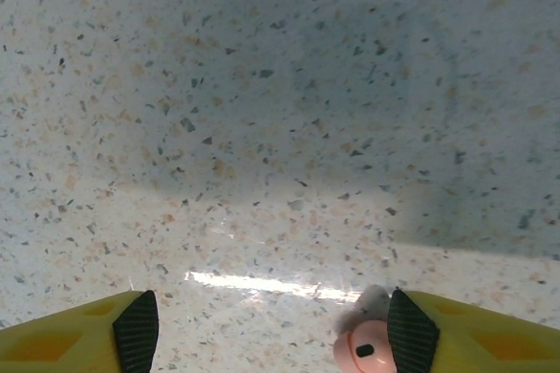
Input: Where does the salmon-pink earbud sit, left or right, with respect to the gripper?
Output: Right!
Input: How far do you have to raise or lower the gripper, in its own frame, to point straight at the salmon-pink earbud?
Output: Should be 25 mm down.
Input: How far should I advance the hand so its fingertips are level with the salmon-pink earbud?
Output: About 8 mm, forward only.
